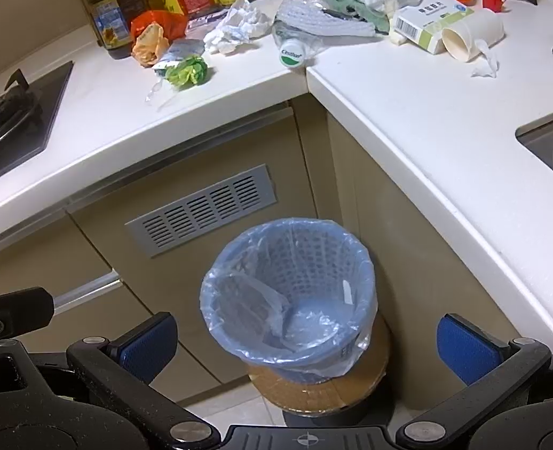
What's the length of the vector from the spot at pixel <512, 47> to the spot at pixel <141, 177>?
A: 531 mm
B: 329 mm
A

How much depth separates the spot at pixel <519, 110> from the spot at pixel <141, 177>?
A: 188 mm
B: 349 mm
A

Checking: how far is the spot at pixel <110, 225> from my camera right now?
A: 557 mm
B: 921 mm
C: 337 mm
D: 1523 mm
A

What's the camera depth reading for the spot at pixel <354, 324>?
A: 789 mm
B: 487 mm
B

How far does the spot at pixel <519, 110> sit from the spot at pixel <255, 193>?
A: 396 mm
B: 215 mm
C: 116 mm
A

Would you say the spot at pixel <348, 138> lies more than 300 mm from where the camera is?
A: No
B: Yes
B

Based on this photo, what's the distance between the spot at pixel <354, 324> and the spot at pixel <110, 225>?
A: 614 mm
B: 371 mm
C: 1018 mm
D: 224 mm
B

